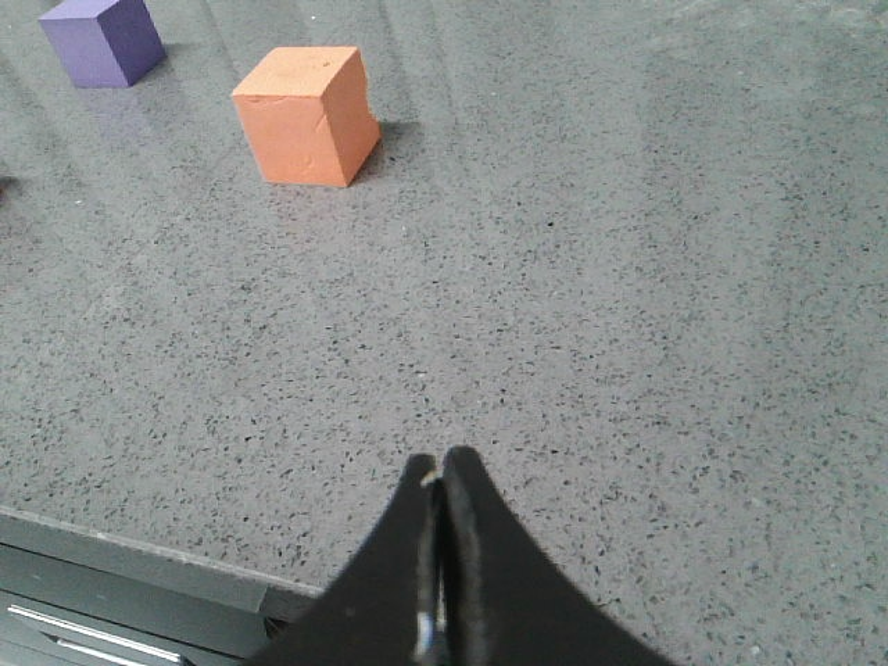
**In the photo, is the orange cube at 310,124 further right or further left than the purple cube at 106,42?**
right

**Check this for me: is the orange cube at 310,124 narrower than 5 inches? (Y/N)**
Y

